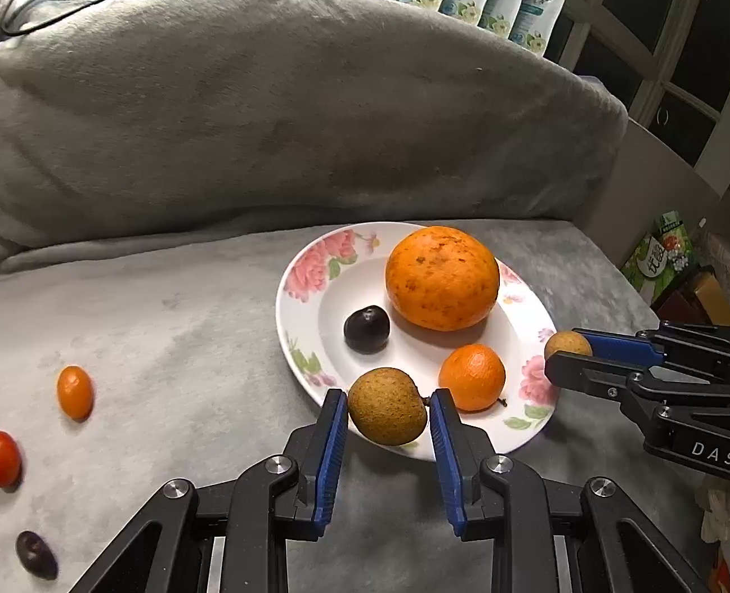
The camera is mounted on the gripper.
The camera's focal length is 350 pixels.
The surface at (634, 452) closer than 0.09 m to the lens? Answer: No
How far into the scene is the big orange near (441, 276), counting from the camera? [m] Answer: 0.19 m
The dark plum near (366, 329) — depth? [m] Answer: 0.19 m
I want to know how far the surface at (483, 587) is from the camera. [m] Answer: 0.11 m
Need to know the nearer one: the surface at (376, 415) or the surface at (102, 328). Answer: The surface at (376, 415)
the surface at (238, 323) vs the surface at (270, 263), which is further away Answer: The surface at (270, 263)
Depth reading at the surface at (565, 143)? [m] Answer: 0.31 m
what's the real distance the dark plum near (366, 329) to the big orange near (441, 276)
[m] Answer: 0.05 m
